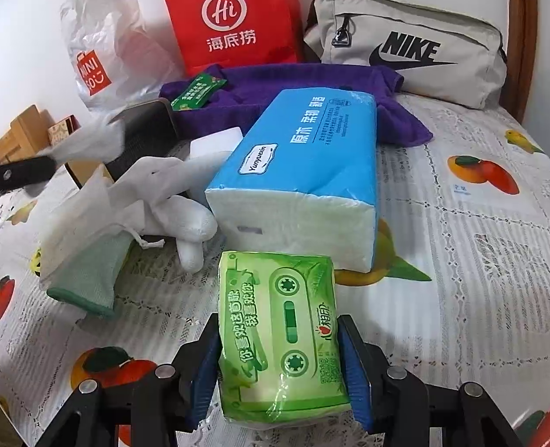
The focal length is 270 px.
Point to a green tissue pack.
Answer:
(280,335)

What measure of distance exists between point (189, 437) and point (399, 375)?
103 mm

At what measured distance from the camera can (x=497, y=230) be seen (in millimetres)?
155

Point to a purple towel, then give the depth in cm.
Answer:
[298, 82], 40.5 cm

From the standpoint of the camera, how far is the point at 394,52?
1.071ft

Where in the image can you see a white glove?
(171, 199)

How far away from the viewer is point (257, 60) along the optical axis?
43.4cm

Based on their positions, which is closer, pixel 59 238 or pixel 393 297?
pixel 393 297

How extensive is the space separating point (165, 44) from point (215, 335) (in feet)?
2.00

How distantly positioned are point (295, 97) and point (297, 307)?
0.17 meters

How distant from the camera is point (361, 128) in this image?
0.15 metres

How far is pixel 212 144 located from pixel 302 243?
0.14m

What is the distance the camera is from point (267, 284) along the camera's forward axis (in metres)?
0.11

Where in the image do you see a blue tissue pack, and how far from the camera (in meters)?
[311, 160], 0.135 meters

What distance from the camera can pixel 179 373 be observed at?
7.1 centimetres

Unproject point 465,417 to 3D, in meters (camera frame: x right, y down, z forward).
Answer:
(0.051, 0.050, 0.043)

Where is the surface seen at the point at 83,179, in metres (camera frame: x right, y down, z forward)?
(-0.208, -0.054, 0.237)

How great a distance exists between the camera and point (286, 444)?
0.09 m

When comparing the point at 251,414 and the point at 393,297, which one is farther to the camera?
the point at 393,297

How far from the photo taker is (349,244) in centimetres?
13.6

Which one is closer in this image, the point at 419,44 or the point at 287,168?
the point at 287,168
